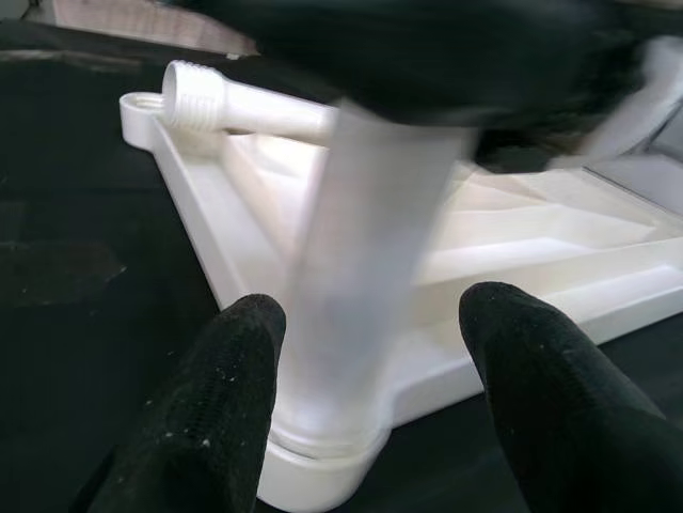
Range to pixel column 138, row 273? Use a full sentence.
The estimated depth of pixel column 138, row 273 from the camera is 23.4 cm.
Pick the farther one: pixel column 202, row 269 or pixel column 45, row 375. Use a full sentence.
Out of pixel column 202, row 269 and pixel column 45, row 375, the one further from the camera is pixel column 202, row 269.
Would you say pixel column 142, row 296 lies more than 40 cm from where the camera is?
no
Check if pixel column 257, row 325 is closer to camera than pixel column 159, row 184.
yes
